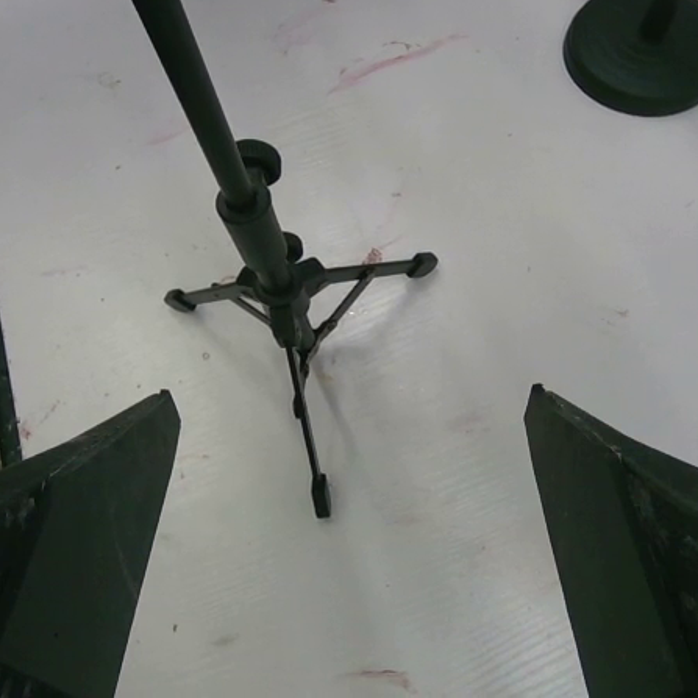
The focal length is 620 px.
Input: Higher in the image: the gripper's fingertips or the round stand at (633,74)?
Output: the round stand at (633,74)
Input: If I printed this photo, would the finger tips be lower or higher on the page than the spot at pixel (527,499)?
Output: higher
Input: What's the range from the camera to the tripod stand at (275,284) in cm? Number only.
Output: 26.1
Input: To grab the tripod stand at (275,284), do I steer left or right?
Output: left
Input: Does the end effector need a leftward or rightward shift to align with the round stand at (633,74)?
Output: right
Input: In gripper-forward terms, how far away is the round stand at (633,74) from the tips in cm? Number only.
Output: 31.3
